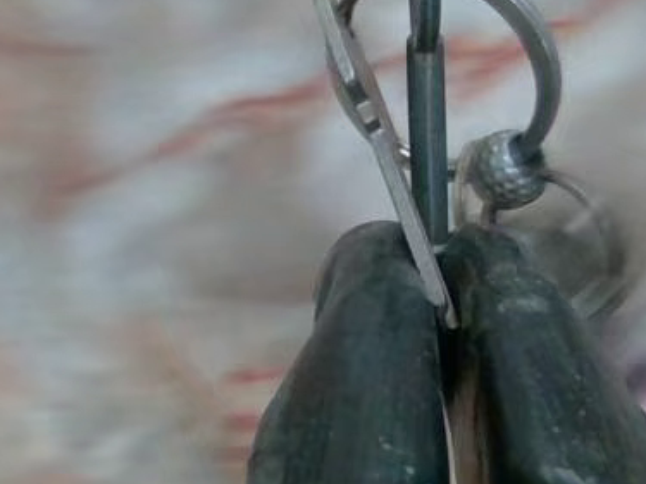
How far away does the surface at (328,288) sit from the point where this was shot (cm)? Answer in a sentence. In this image, the depth of the surface at (328,288) is roughly 7.9 cm.
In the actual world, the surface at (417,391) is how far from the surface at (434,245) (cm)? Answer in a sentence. The real-world distance between the surface at (417,391) and the surface at (434,245) is approximately 2.9 cm.
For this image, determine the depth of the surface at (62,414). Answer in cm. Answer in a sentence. From the lens, the surface at (62,414) is about 25.3 cm away.
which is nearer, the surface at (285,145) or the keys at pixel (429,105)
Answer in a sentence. Between the surface at (285,145) and the keys at pixel (429,105), the lens is nearest to the keys at pixel (429,105).
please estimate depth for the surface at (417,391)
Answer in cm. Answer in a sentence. The camera sees the surface at (417,391) at a depth of 6.2 cm.
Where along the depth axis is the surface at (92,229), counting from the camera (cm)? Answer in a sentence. The surface at (92,229) appears at a camera distance of 21.5 cm.
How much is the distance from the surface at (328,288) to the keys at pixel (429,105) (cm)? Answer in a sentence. A string stretched from the surface at (328,288) to the keys at pixel (429,105) would measure 3.0 cm.
